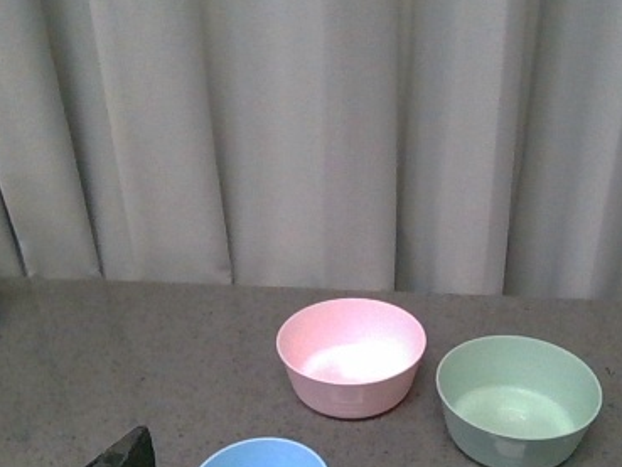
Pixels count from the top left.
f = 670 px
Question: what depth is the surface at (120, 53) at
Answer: 23.6 in

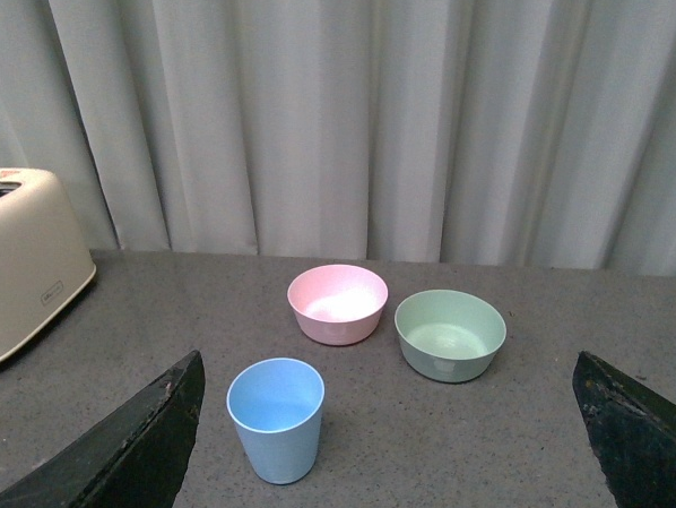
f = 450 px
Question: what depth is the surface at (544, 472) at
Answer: 14.9 in

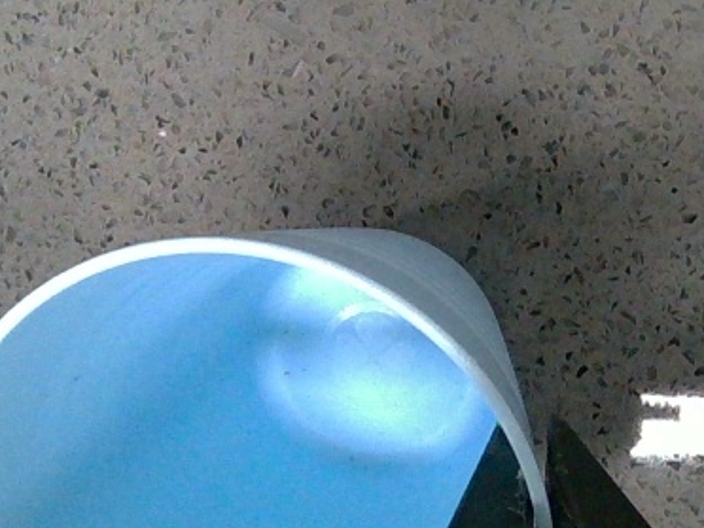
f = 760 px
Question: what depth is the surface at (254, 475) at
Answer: 6.0 in

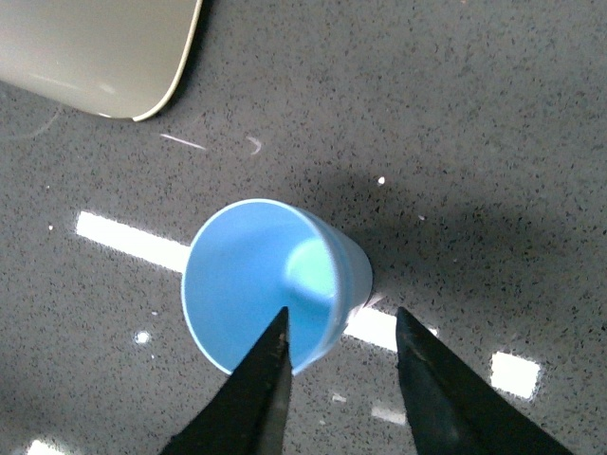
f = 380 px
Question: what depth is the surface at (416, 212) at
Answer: 9.1 in

